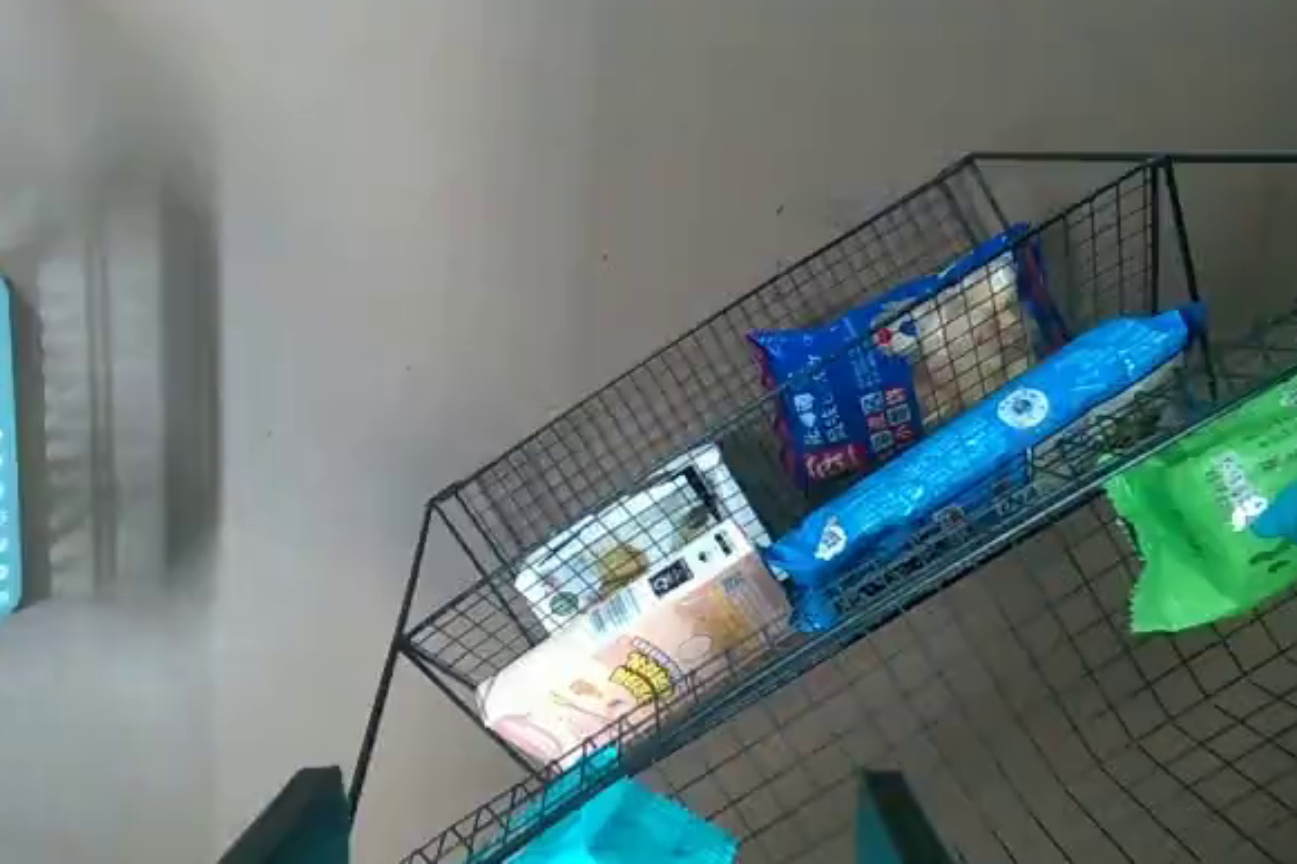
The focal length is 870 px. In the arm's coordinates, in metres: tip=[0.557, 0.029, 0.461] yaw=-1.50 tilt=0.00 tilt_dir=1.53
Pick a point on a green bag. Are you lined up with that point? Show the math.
Green bag: at (1257, 492)
Going straight down, the gripper lands at: (646, 488)
Error right in the picture ≈ 0.159 m
Error up in the picture ≈ 0.042 m
Picture right, in the arm's axes = (cos(yaw), sin(yaw)) = (cos(-1.50), sin(-1.50)) = (0.071, -0.997)
Picture up, in the arm's axes = (-sin(yaw), cos(yaw)) = (0.997, 0.071)
Move = error right × picture right + error up × picture up = 0.159 × (0.071, -0.997) + 0.042 × (0.997, 0.071) = (0.053, -0.156) m
Target = tip + move = (0.557, 0.029) + (0.053, -0.156) = (0.610, -0.127) m
Length of the move = √(0.053² + (-0.156)²) = 0.165 m
Lined up (within 0.02 m)? 0.165 ≥ 0.02, so no
